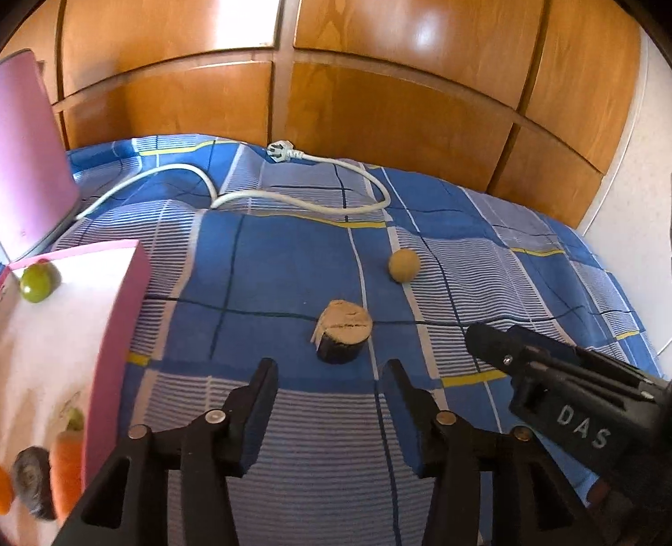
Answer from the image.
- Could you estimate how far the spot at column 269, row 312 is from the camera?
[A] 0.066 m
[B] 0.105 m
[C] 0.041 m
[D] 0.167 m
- [D] 0.167 m
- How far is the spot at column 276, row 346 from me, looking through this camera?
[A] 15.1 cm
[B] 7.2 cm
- [A] 15.1 cm
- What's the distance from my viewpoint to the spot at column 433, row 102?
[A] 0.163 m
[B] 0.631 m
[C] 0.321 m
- [C] 0.321 m
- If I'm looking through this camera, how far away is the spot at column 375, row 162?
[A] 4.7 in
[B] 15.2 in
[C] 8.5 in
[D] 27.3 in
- [B] 15.2 in
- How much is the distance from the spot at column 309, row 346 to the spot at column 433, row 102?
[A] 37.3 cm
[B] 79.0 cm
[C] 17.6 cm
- [A] 37.3 cm
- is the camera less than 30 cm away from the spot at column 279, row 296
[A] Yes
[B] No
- [A] Yes
